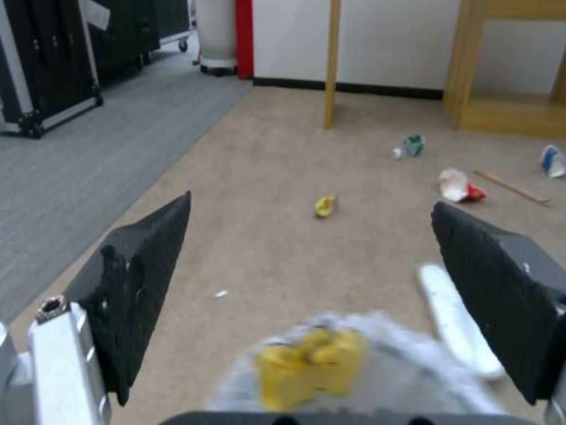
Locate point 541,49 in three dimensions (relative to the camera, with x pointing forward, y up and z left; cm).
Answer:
(172.8, 70.0, -147.9)

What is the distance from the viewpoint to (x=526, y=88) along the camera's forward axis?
1804 millimetres

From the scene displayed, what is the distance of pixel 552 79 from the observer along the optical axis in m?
1.758

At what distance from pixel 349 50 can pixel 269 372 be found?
6.539 ft

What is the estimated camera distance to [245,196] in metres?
1.063

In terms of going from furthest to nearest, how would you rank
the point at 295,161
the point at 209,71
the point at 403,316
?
1. the point at 209,71
2. the point at 295,161
3. the point at 403,316

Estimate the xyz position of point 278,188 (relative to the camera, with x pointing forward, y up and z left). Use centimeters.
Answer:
(110.7, 6.5, 1.5)

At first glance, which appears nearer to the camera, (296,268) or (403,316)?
(403,316)

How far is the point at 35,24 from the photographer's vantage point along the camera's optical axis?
138.8 cm

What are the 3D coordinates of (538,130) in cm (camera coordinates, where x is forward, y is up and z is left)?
(145.5, 29.7, -123.4)

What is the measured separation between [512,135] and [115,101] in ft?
7.188

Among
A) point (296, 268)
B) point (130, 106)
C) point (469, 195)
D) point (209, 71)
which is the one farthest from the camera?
point (209, 71)

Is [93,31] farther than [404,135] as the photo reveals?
Yes

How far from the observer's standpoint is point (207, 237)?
895mm

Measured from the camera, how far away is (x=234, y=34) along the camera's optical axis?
2308 mm

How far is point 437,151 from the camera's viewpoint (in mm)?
1340

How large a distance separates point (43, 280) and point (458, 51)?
194.9 centimetres

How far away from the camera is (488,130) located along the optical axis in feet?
4.956

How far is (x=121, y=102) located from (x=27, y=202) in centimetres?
101.1

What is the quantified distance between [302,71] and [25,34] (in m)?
1.456

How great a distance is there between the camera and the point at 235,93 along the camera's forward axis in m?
2.046

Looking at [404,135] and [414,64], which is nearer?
[404,135]

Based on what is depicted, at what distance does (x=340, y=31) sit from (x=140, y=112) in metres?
1.271
